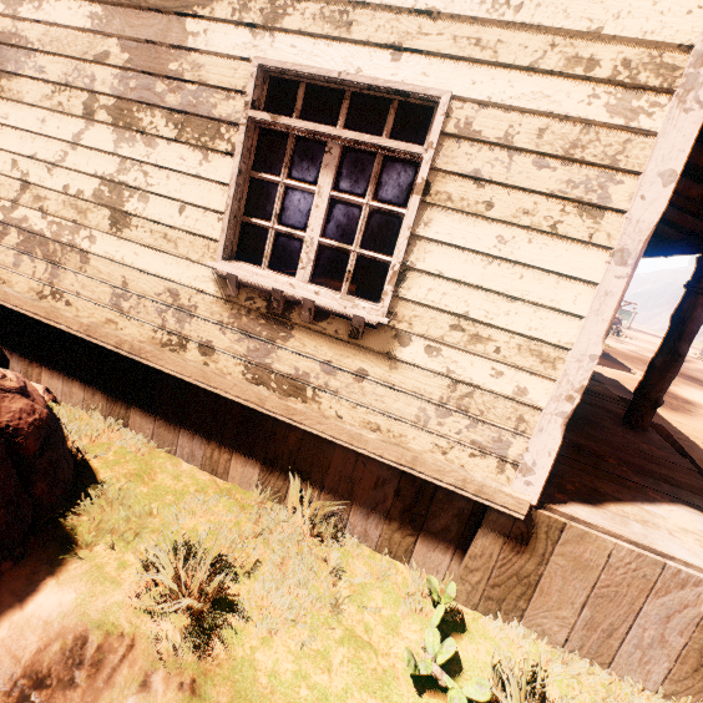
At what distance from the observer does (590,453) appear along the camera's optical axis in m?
3.85

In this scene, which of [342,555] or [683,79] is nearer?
[683,79]

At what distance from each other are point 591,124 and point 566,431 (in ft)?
10.3

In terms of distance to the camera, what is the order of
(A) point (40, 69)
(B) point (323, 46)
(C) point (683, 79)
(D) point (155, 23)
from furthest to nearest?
(A) point (40, 69) > (D) point (155, 23) > (B) point (323, 46) > (C) point (683, 79)

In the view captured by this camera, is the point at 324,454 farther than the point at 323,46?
Yes

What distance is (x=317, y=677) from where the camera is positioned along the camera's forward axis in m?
2.35

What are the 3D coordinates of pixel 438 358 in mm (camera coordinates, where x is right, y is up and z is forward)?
(603, -42, 2764)

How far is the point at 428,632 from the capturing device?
2607 mm

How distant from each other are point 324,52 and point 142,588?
364 cm

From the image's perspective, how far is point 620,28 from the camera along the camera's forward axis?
209 cm

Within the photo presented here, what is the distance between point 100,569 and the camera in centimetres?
260

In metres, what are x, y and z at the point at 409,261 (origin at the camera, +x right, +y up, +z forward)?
(0.40, 0.62, 2.68)

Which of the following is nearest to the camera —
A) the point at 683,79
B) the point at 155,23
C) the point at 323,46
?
the point at 683,79

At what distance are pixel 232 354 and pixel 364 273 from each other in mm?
1258

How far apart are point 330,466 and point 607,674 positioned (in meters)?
2.35

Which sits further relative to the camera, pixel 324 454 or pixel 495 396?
pixel 324 454

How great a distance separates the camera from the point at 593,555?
8.88ft

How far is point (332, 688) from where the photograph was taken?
91.3 inches

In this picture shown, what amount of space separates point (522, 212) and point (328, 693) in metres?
2.98

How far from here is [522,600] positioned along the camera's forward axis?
292cm

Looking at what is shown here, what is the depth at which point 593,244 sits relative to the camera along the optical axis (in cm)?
235

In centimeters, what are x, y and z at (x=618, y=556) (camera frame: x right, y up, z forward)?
(176, -134, 266)

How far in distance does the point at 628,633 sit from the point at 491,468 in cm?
140
